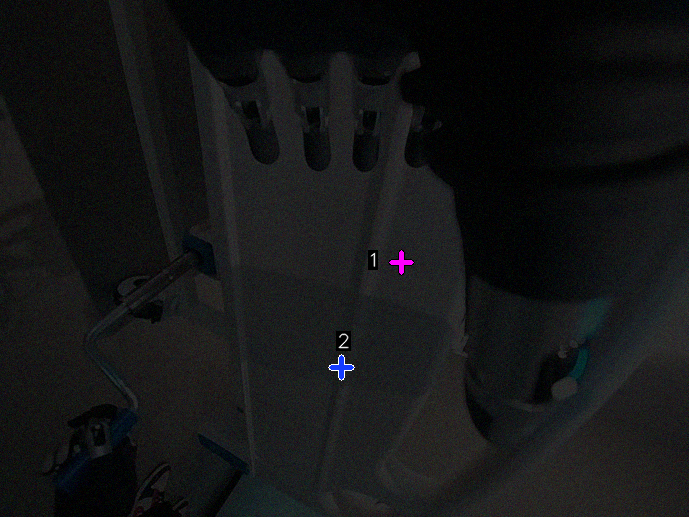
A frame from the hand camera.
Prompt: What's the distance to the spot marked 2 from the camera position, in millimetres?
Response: 278 millimeters

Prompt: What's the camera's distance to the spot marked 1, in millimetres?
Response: 204 millimeters

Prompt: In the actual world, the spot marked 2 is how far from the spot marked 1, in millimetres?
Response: 118 millimeters

